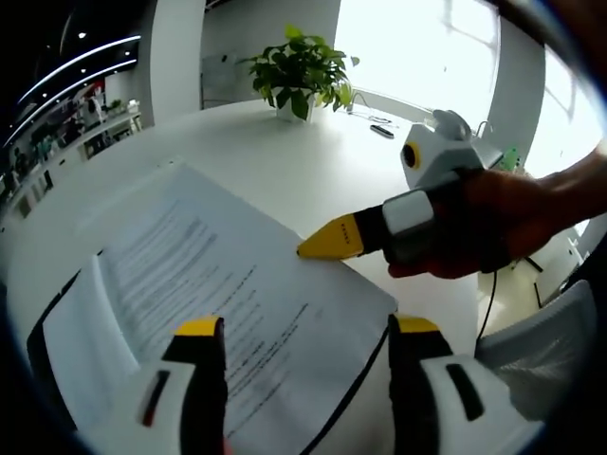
Between the plant at pixel x=299, y=71 and the surface at x=292, y=373, the more distant from the lens is the plant at pixel x=299, y=71.
Along the camera's viewing axis, the surface at x=384, y=342 is 146 millimetres out.
Measured from the camera, the surface at x=192, y=318 is 134 millimetres away.
The range from the camera to the surface at x=352, y=166 is 394 millimetres.
Relative to the surface at x=409, y=218, the surface at x=222, y=282 is further back by 53 millimetres.
Measured from the camera, the surface at x=432, y=150 is 131 millimetres away.
